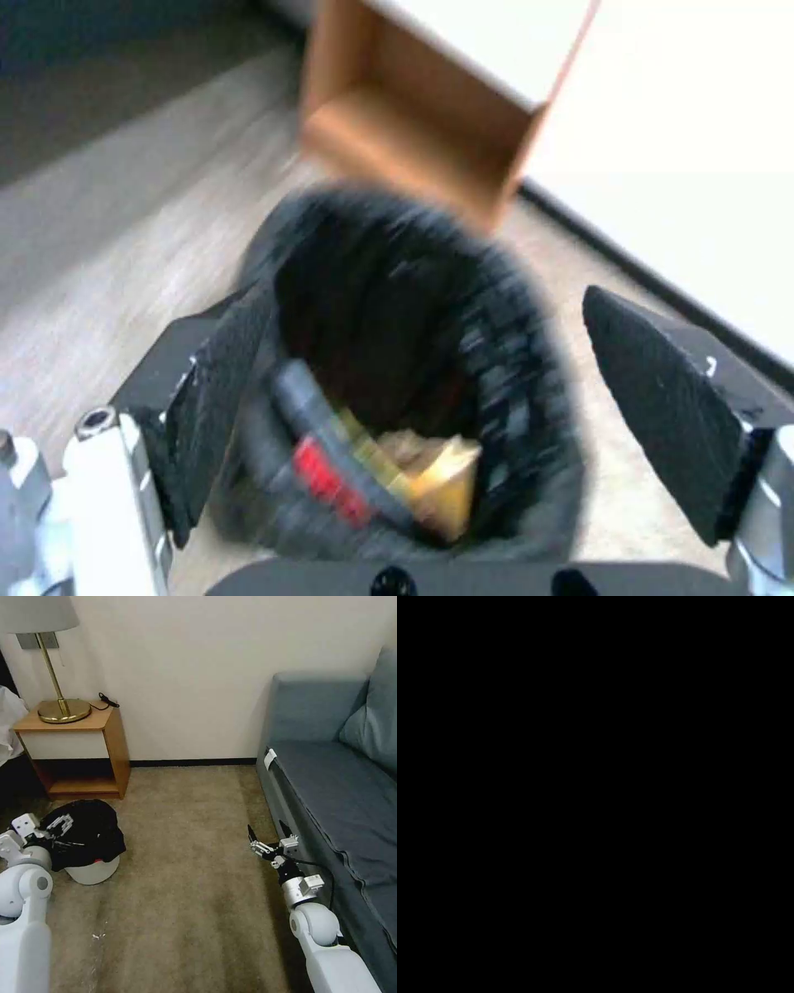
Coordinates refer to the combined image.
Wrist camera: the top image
Q: Judge whether the point at (x=640, y=263) lies more than 200 centimeters away from the camera. Yes or no?
A: No.
Q: Say whether the point at (x=593, y=184) is located less than 40 centimeters from the camera that shot this. Yes or no?
A: No.
Q: How far away from the viewer does the point at (x=99, y=81) sit, in centimetres?
A: ~66.7 centimeters.
